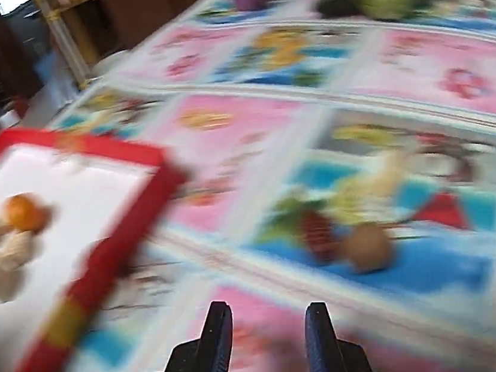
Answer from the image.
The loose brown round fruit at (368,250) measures 23 mm across.
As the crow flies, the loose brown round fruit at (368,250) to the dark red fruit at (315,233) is 28 mm.
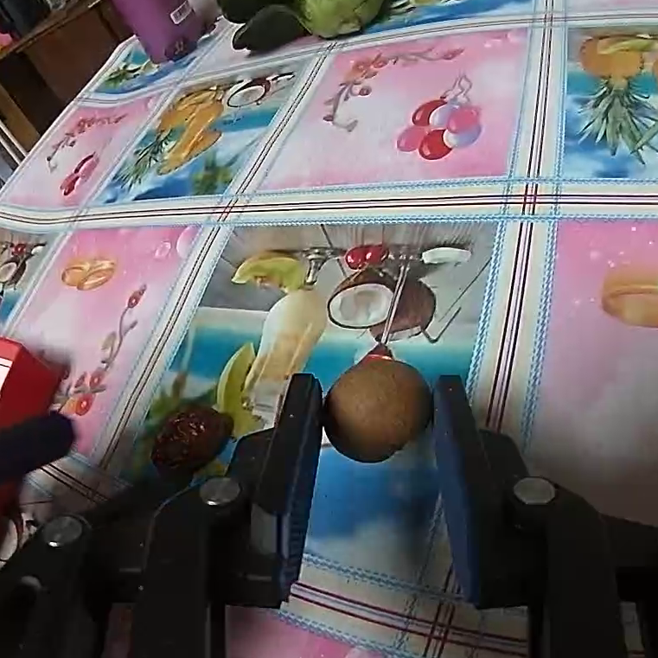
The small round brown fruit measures 25 mm across.
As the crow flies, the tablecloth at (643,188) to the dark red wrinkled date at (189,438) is 183 mm.
